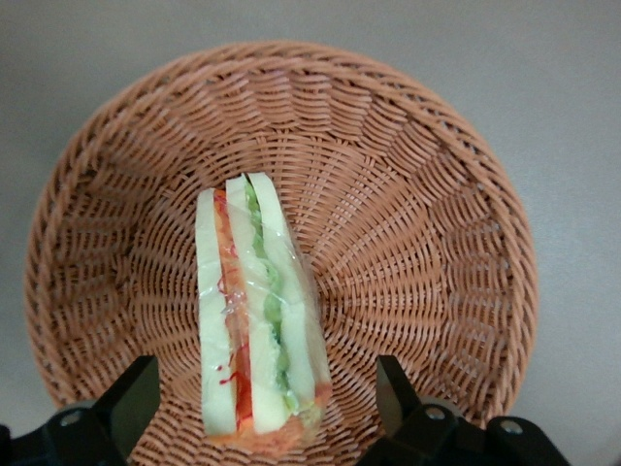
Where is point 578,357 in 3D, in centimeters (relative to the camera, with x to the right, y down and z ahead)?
(18.8, 8.5, 26.5)

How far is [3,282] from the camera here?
0.901 ft

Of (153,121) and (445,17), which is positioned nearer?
(153,121)

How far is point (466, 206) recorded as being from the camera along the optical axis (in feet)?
0.71

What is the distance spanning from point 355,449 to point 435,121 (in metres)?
0.22

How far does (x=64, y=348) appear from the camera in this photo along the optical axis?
225 millimetres

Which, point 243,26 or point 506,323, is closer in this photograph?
point 506,323

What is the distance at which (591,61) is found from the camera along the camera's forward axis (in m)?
0.23

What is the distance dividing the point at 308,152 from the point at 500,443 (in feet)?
0.61

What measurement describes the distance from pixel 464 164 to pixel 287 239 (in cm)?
10.2

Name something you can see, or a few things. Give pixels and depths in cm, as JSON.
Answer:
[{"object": "basket", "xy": [417, 204], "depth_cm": 24.3}, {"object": "sandwich", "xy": [254, 311], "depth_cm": 16.1}]

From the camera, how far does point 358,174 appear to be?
0.24 m

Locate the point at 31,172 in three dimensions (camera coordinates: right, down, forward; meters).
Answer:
(-0.196, -0.046, 0.261)

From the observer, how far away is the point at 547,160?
24.4cm

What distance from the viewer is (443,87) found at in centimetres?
24.0

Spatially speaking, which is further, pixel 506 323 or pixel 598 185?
pixel 598 185

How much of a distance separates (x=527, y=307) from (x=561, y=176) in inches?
3.86

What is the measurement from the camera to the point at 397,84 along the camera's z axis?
0.19 m
